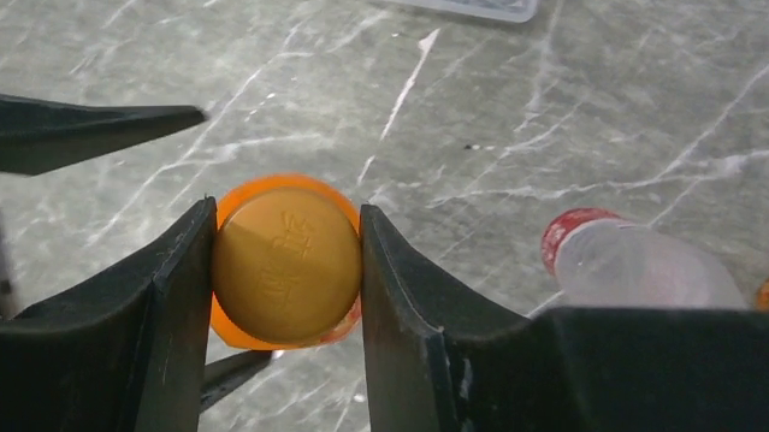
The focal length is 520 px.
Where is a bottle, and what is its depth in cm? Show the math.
Position in the image: (621, 265)
Endpoints: (543, 256), (716, 259)
Span in pixels = √((716 - 543)² + (259 - 256)²) = 173 px
True span ≈ 9.1 cm
Depth = focal length · true span / span in pixels = 520 · 9.1 / 173 = 27.4 cm
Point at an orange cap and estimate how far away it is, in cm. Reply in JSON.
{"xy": [288, 246], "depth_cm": 13.3}
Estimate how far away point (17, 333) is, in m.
0.04
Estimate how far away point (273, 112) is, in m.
0.45
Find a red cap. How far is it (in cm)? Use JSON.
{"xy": [575, 217], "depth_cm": 32.8}
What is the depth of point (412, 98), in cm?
42.3
